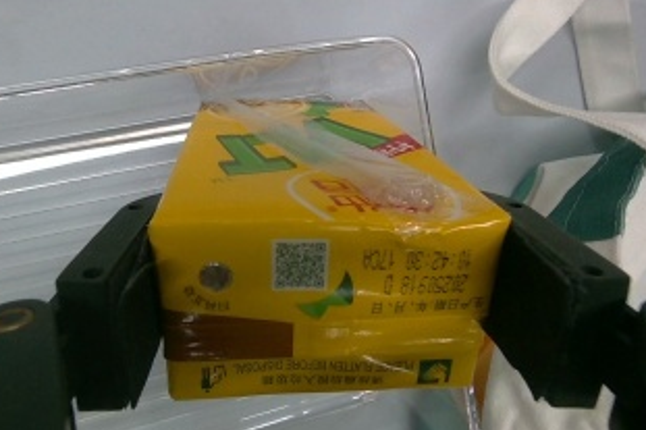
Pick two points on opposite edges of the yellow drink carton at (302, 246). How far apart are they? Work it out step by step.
Actual size ≈ 6.0 cm
Edge pixels: (155, 254), (501, 237)
Apparent size = sqrt((501 - 155)^2 + (254 - 237)^2) = 346 px
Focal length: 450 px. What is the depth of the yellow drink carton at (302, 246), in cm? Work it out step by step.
Depth = focal length * actual size / apparent size = 450 * 6.0 / 346 = 7.8 cm
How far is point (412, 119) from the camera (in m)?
0.221
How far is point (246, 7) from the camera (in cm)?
20.2
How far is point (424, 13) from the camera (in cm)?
22.1
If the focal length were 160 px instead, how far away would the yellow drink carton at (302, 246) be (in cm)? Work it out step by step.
Depth = focal length * actual size / apparent size = 160 * 6.0 / 346 = 2.8 cm
